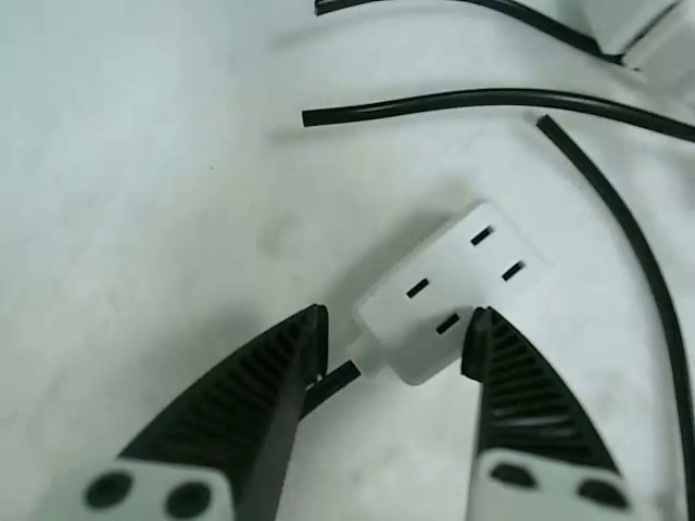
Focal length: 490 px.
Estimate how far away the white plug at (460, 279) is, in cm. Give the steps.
True size: about 6.7 cm
Edge pixels: (362, 372), (515, 229)
Apparent size = sqrt((515 - 362)^2 + (372 - 229)^2) = 209 px
Distance from the camera = focal length * true size / apparent size = 490 * 6.7 / 209 = 15.7 cm
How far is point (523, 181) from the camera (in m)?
0.177
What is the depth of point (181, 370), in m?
0.174
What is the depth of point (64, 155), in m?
0.191
